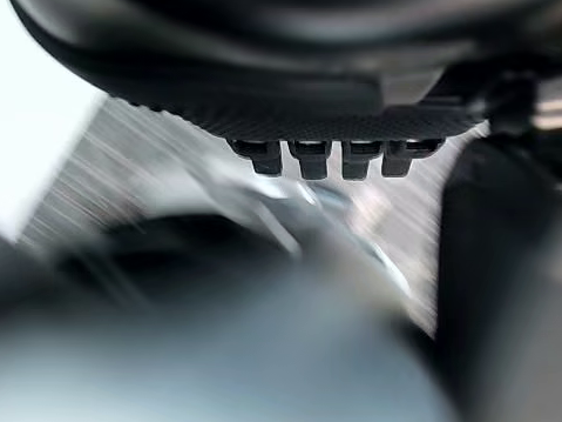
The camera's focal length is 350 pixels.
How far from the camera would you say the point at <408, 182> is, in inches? 23.7 inches
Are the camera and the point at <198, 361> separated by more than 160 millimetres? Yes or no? No
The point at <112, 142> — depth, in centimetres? 65.7 centimetres
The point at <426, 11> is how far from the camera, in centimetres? 4.1 centimetres
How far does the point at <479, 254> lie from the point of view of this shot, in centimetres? 7.6 centimetres
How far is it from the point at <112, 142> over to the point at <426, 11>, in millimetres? 692 millimetres
